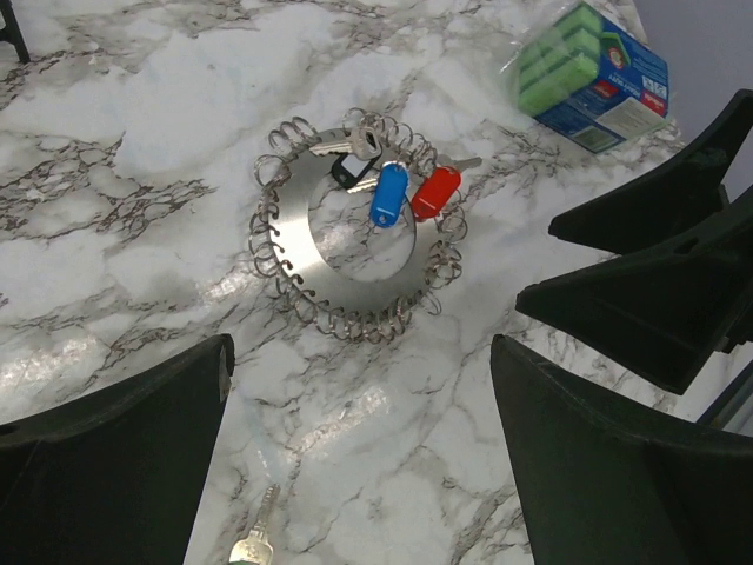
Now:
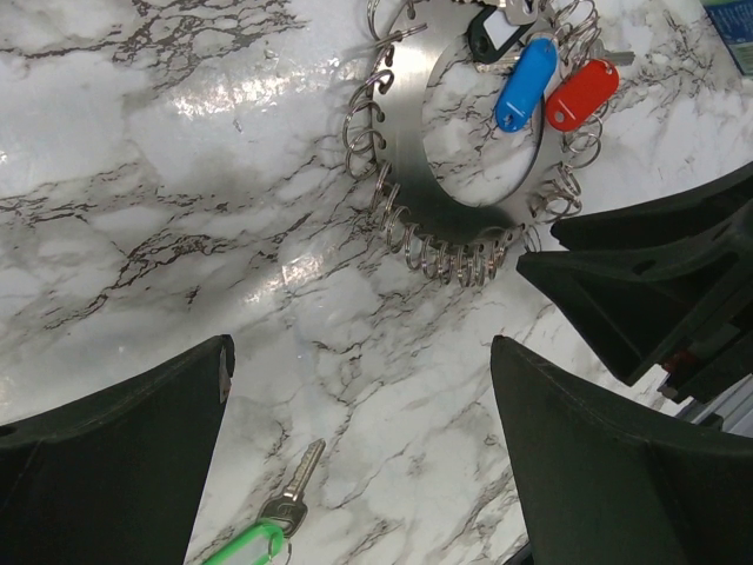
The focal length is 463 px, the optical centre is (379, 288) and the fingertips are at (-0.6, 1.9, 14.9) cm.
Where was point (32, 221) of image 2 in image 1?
[49, 331]
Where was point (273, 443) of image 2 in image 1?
[234, 487]
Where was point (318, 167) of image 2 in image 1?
[238, 273]
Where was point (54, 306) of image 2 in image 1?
[62, 385]
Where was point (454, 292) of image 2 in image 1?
[372, 351]
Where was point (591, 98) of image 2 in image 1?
[443, 192]
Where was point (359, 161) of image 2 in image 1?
[267, 264]
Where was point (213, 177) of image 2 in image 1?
[164, 289]
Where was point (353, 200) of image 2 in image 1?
[269, 292]
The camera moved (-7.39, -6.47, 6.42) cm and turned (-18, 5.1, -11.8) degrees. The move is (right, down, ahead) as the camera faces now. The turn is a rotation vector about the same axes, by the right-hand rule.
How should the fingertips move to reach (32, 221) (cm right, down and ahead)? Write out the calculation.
Same point in image 1: (49, 331)
Lens distortion: small
With the camera's turn undone = (49, 331) rotated by (18, -5.1, 11.8) degrees = (-21, 100)
Parallax in y = 100 - 221 = -121 px
Pixels from centre = 100 - 288 = -188 px
Depth = (focal length × move down - pixels from centre × move ahead) / parallax = (463 × (-6.47) - (-188) × 6.42) / (-121) = (-2995.61 - (-1206.96)) / (-121) = -1788.65 / (-121) = 14.8 cm
Right of the camera ≈ -11.3 cm
Down from the camera ≈ -2.2 cm
From the fingertips = (right, down, depth) - fingertips = (-11.3, -2.2, 14.8) - (-0.6, 1.9, 14.9) = (-10.7, -4.1, -0.1) cm
Between the fingers? no
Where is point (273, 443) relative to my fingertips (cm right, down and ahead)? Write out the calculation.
Same point in image 1: (234, 487)
Lens distortion: small
With the camera's turn undone = (234, 487) rotated by (18, -5.1, 11.8) degrees = (177, 300)
Parallax in y = 300 - 443 = -143 px
Pixels from centre = 300 - 288 = 12 px
Depth = (focal length × move down - pixels from centre × move ahead) / parallax = (463 × (-6.47) - 12 × 6.42) / (-143) = (-2995.61 - 77.04) / (-143) = -3072.65 / (-143) = 21.5 cm
Right of the camera = (x - centre x) × depth / focal length = (273 - 379) × 21.5 / 463 = -4.9 cm
Down from the camera = (y - centre y) × depth / focal length = (443 - 288) × 21.5 / 463 = 7.2 cm
From the fingertips = (right, down, depth) - fingertips = (-4.9, 7.2, 21.5) - (-0.6, 1.9, 14.9) = (-4.3, 5.3, 6.6) cm
Between the fingers? no
